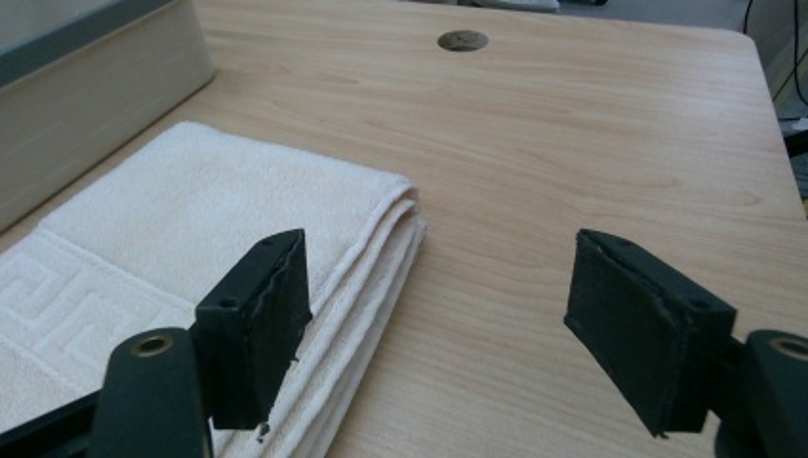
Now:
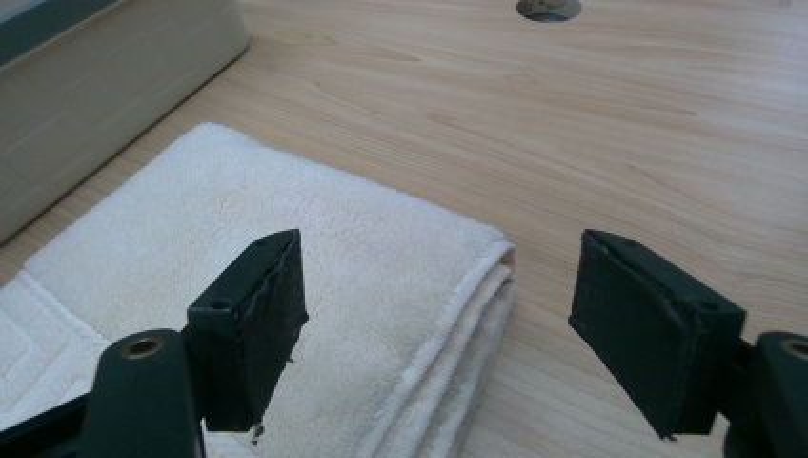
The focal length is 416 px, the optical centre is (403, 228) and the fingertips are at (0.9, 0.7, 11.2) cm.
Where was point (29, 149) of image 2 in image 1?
[28, 152]
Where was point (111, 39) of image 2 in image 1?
[100, 65]
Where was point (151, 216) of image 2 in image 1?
[143, 182]
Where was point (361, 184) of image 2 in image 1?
[306, 154]
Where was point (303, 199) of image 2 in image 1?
[263, 165]
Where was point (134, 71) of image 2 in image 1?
[118, 92]
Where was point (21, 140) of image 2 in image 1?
[22, 144]
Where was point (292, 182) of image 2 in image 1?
[254, 154]
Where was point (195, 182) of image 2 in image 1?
[178, 158]
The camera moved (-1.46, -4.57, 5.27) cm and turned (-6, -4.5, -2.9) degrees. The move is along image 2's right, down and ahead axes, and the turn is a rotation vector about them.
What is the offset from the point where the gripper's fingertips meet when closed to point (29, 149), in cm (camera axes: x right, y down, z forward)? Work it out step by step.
In image 1: (28, 152)
Lens distortion: small
With the camera's turn undone = (28, 152) rotated by (6, 4.5, 2.9) degrees = (80, 95)
Parallax in y = 95 − 149 = -54 px
Pixels from centre = 95 − 228 = -133 px
Depth = (focal length × move down − pixels from centre × move ahead) / parallax = (416 × (-4.57) − (-133) × 5.27) / (-54) = (-1901.12 − (-700.91)) / (-54) = -1200.21 / (-54) = 22.2 cm
Right of the camera ≈ -20.2 cm
Down from the camera ≈ -4.2 cm
From the fingertips = (right, down, depth) − fingertips = (-20.2, -4.2, 22.2) − (0.9, 0.7, 11.2) = (-21.1, -4.9, 11.0) cm
Between the fingers? no
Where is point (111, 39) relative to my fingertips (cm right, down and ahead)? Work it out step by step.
In image 1: (100, 65)
Lens distortion: small
With the camera's turn undone = (100, 65) rotated by (6, 4.5, 2.9) degrees = (144, 8)
Parallax in x = 144 − 111 = 33 px
Pixels from centre = 144 − 403 = -259 px
Depth = (focal length × move right − pixels from centre × move ahead) / parallax = (416 × (-1.46) − (-259) × 5.27) / 33 = (-607.36 − (-1364.93)) / 33 = 757.57 / 33 = 23.0 cm
Right of the camera ≈ -16.3 cm
Down from the camera ≈ -10.6 cm
From the fingertips = (right, down, depth) − fingertips = (-16.3, -10.6, 23.0) − (0.9, 0.7, 11.2) = (-17.2, -11.3, 11.8) cm
Between the fingers? no
